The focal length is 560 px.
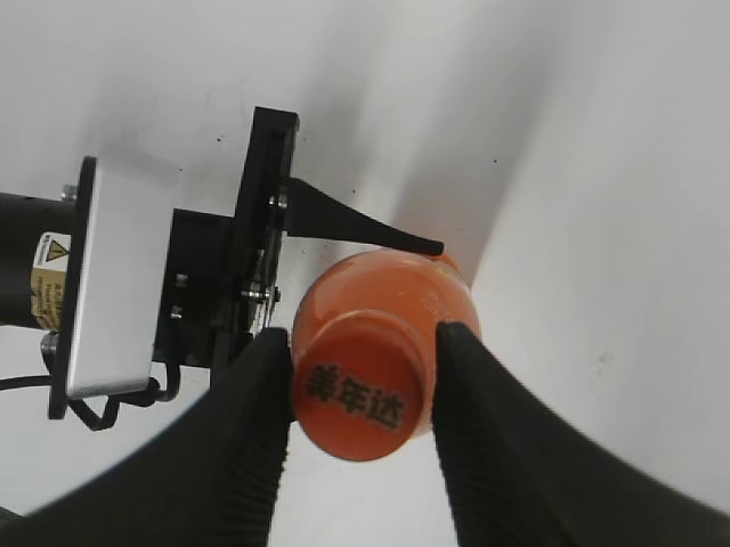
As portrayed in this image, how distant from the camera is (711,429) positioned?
33.0cm

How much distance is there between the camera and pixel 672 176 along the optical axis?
0.327m

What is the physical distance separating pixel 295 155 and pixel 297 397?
0.860 feet

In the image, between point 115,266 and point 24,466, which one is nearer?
point 115,266

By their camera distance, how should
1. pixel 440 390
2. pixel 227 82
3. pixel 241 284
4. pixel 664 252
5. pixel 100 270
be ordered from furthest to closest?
pixel 227 82 → pixel 664 252 → pixel 241 284 → pixel 100 270 → pixel 440 390

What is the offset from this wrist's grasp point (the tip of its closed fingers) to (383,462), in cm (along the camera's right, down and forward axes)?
(1.2, 11.1, 24.4)

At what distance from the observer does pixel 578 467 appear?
70 millimetres

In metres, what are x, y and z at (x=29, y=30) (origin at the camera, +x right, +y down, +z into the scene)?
(-0.237, -0.155, 0.394)

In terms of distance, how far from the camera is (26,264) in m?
0.220

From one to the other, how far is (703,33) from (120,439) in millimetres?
451

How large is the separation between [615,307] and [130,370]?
277mm

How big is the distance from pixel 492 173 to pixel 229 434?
292mm

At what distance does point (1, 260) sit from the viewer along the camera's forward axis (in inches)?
8.63

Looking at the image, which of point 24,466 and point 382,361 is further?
point 24,466

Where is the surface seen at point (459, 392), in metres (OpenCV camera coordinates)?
(0.016, 0.024, 0.096)

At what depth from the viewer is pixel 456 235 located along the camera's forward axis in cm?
35.0

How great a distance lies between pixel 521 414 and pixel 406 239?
16.1 centimetres

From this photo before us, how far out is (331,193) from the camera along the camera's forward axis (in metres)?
0.363

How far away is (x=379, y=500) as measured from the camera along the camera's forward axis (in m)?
0.367

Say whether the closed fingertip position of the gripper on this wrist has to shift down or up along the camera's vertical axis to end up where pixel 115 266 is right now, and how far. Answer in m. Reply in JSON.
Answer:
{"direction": "up", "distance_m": 0.021}

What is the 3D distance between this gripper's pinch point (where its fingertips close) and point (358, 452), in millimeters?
18

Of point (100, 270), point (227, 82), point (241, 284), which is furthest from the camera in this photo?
point (227, 82)

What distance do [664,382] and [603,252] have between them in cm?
8.4

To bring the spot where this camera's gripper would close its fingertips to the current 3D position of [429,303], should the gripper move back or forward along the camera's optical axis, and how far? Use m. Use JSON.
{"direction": "forward", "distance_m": 0.039}

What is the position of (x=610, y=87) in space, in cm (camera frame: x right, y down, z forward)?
(14.2, -9.7, 33.1)

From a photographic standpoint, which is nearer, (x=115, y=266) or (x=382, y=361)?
(x=382, y=361)

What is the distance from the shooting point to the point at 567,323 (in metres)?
0.342
